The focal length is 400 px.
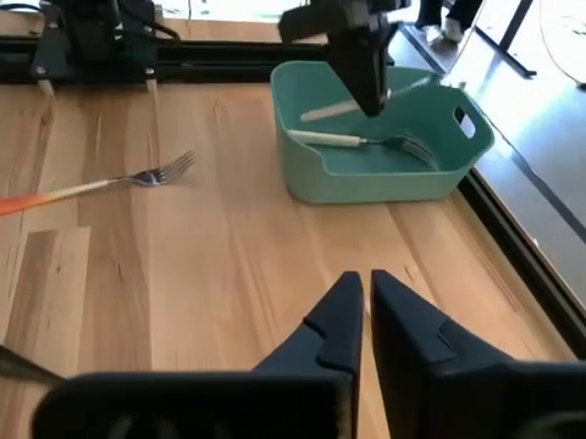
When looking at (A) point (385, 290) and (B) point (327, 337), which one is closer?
(B) point (327, 337)

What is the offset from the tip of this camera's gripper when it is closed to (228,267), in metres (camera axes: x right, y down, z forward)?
(-0.072, 0.021, 0.221)

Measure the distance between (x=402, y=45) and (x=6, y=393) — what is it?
284.0cm

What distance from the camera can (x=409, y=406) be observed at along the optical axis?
0.068 m

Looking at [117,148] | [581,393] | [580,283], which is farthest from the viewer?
[580,283]

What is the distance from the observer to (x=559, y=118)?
2.331 m

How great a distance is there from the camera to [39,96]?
0.452 metres

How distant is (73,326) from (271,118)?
0.298 meters

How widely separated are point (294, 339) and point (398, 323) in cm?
2.0

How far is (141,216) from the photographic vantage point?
0.356 meters

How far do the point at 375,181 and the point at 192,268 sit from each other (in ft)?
0.578

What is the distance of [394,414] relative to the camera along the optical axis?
0.077 meters

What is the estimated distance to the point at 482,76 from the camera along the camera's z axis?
2570 millimetres

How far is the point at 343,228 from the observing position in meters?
0.370

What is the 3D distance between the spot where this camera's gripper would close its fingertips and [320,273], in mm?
228

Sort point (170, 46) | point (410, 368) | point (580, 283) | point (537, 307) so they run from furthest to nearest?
point (580, 283)
point (170, 46)
point (537, 307)
point (410, 368)

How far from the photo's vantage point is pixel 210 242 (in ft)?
1.133

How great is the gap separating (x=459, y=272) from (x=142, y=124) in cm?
35.8

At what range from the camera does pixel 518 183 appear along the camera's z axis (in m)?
1.863

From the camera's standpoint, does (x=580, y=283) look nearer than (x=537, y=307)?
No

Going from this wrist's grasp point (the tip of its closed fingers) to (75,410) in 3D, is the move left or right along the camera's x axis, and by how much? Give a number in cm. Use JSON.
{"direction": "left", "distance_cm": 4.0}

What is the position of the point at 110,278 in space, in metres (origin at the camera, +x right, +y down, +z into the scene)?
(-0.137, 0.045, 0.312)

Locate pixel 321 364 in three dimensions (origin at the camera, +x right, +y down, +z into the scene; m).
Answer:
(0.004, 0.022, 0.059)

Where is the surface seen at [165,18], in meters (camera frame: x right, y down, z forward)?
(-0.185, -0.294, 0.594)

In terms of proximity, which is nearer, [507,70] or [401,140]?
[401,140]

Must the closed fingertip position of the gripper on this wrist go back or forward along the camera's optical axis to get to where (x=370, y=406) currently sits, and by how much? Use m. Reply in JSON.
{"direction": "forward", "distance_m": 0.157}

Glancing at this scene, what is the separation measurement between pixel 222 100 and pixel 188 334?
0.989ft
